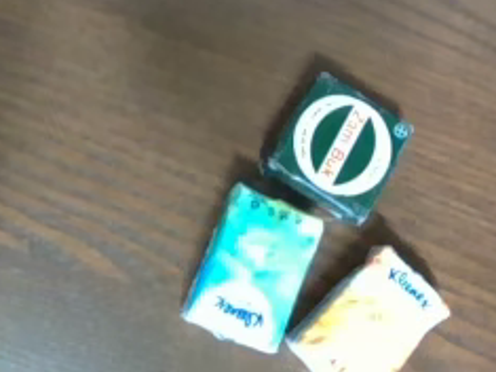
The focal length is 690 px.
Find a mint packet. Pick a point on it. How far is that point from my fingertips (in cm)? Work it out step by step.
Where the fingertips would meet: at (177, 357), depth ≈ 9.5 cm
Mint packet: at (266, 237), depth ≈ 35.5 cm
Ahead = object depth - fingertip depth = 35.5 - 9.5 = 26.0 cm
Right of the fingertips ≈ 4.3 cm
Down from the fingertips ≈ 3.0 cm
Total distance = √(ahead² + right² + down²) = √(26.0² + 4.3² + 3.0²) = 26.5 cm
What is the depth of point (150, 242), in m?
0.381
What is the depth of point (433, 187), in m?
0.406
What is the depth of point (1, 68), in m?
0.394
